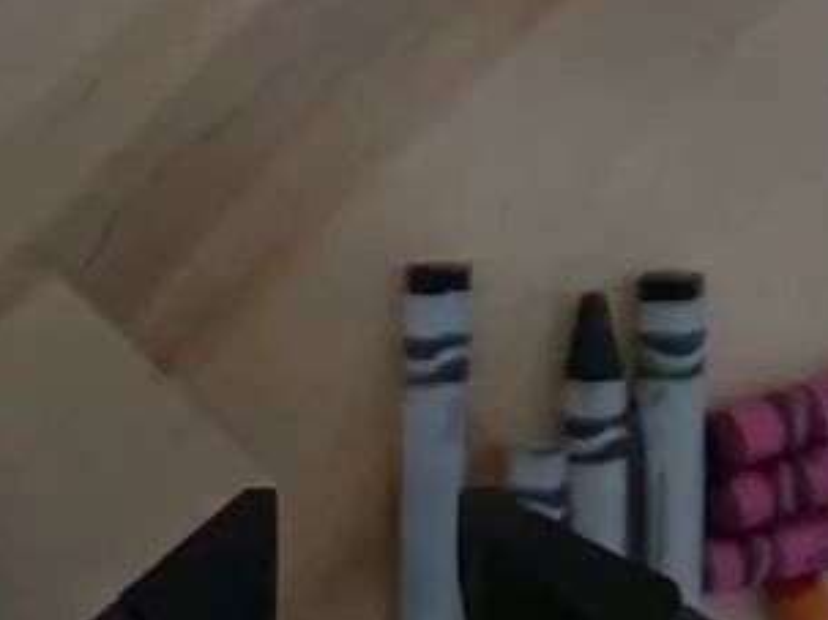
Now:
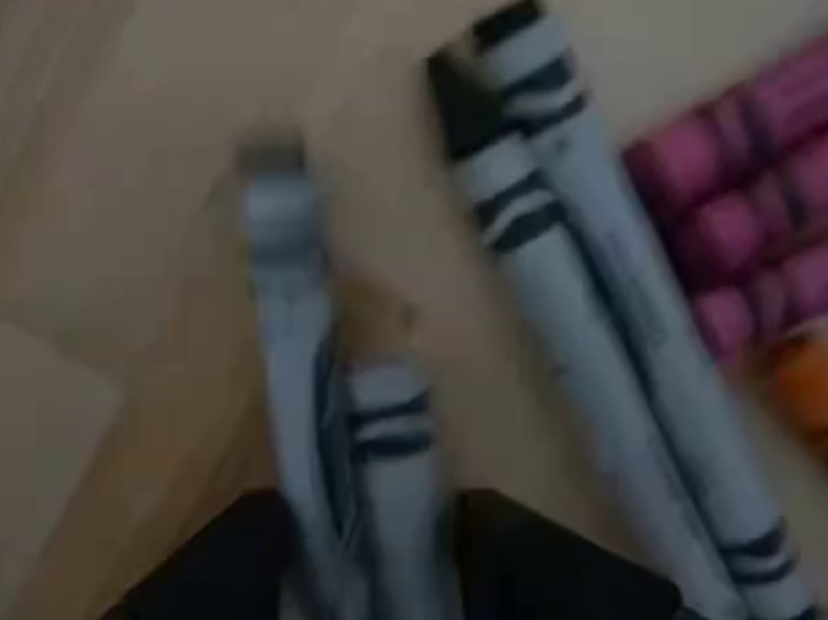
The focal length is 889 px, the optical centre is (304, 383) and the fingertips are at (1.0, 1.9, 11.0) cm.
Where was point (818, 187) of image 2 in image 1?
[819, 481]
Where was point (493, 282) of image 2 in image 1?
[565, 481]
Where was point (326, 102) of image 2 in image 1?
[494, 302]
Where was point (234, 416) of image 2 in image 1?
[354, 527]
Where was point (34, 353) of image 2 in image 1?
[207, 435]
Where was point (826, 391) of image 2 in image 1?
out of view
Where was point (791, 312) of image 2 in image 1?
[773, 571]
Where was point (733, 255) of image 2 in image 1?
[748, 517]
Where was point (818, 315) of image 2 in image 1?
[802, 575]
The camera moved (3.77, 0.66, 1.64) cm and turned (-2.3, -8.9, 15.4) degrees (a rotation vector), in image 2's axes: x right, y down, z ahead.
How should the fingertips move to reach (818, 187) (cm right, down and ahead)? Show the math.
Same point in image 1: (819, 481)
Lens distortion: small
Without the rotation = (819, 481) rotated by (2.3, 8.9, -15.4) degrees = (1026, 279)
Parallax in x = 1026 - 818 = 208 px
Pixels from centre = 1026 - 304 = 722 px
Depth = (focal length × move right - pixels from centre × move ahead) / parallax = (889 × 3.77 - 722 × 1.64) / 208 = (3351.53 - 1184.08) / 208 = 2167.45 / 208 = 10.4 cm
Right of the camera = (x - centre x) × depth / focal length = (818 - 304) × 10.4 / 889 = 6.0 cm
Down from the camera = (y - centre y) × depth / focal length = (187 - 383) × 10.4 / 889 = -2.3 cm
Offset = (right, down, depth) - fingertips = (6.0, -2.3, 10.4) - (1.0, 1.9, 11.0) = (5.0, -4.2, -0.6) cm
If I closed now, would that point be between the fingertips? no
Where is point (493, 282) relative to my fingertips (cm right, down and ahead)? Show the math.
Same point in image 1: (565, 481)
Lens distortion: small
Without the rotation = (565, 481) rotated by (2.3, 8.9, -15.4) degrees = (734, 354)
Parallax in x = 734 - 493 = 241 px
Pixels from centre = 734 - 304 = 430 px
Depth = (focal length × move right - pixels from centre × move ahead) / parallax = (889 × 3.77 - 430 × 1.64) / 241 = (3351.53 - 705.2) / 241 = 2646.33 / 241 = 11.0 cm
Right of the camera = (x - centre x) × depth / focal length = (493 - 304) × 11.0 / 889 = 2.3 cm
Down from the camera = (y - centre y) × depth / focal length = (282 - 383) × 11.0 / 889 = -1.2 cm
Offset = (right, down, depth) - fingertips = (2.3, -1.2, 11.0) - (1.0, 1.9, 11.0) = (1.3, -3.1, 0.0) cm
If I closed now, would that point be between the fingertips? no
